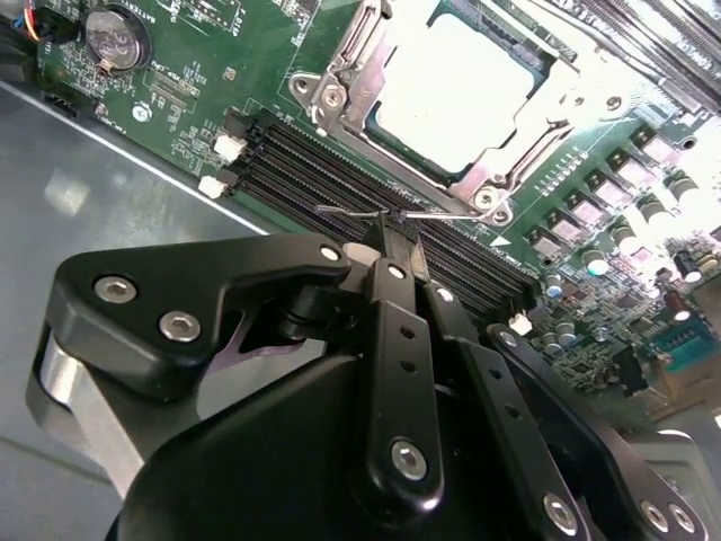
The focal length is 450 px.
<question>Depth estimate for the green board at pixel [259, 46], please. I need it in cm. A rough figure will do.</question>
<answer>About 16 centimeters.</answer>
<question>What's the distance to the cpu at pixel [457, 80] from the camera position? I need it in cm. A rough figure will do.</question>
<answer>15 centimeters from the camera.</answer>
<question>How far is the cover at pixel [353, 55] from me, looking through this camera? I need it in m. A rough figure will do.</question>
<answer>Close to 0.15 meters.</answer>
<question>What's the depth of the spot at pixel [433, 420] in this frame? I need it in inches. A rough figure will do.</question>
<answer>Somewhere near 3 inches.</answer>
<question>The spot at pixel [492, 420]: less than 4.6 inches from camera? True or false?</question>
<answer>True</answer>
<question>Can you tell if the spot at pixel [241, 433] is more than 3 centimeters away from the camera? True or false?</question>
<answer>True</answer>
